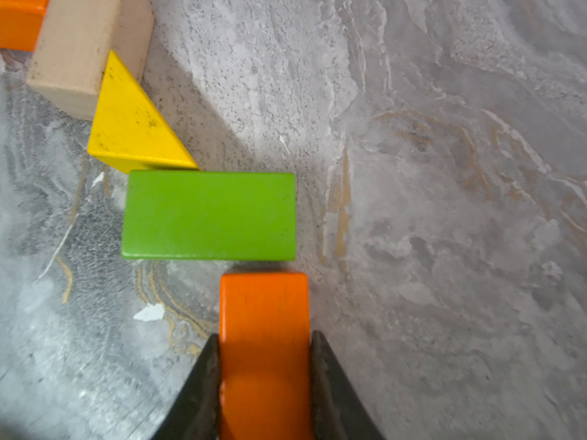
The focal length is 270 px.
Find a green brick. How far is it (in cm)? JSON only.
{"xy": [192, 214], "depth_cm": 9.6}
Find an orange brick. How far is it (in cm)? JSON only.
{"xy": [265, 310], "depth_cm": 8.7}
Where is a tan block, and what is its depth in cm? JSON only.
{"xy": [98, 19], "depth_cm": 11.0}
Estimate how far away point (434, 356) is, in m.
0.115
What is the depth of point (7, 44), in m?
0.135
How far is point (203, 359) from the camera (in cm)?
7.9
